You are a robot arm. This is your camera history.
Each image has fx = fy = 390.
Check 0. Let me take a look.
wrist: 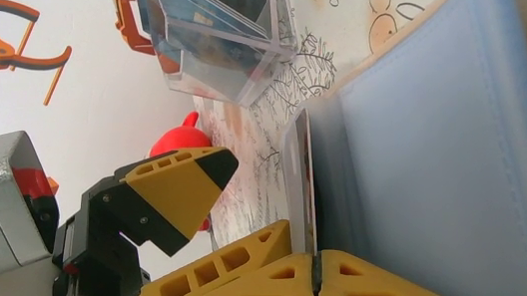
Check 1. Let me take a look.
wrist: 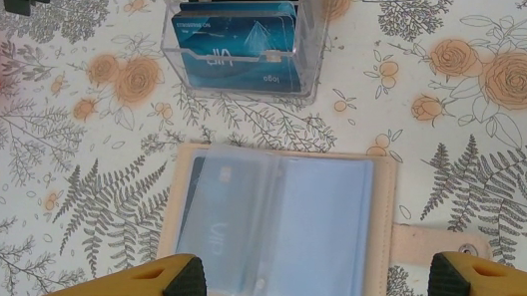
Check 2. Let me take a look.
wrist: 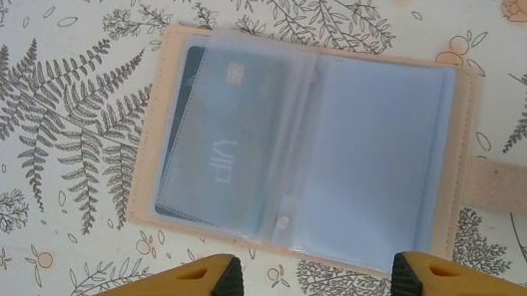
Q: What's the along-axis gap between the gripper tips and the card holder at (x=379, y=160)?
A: 90 mm.
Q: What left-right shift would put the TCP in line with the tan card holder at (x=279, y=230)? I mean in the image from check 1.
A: Left by 24 mm.
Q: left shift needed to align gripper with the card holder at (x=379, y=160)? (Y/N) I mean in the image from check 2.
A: N.
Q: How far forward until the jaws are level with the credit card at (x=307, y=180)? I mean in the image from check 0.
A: 27 mm.
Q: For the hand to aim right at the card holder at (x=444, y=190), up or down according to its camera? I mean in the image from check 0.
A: Up.
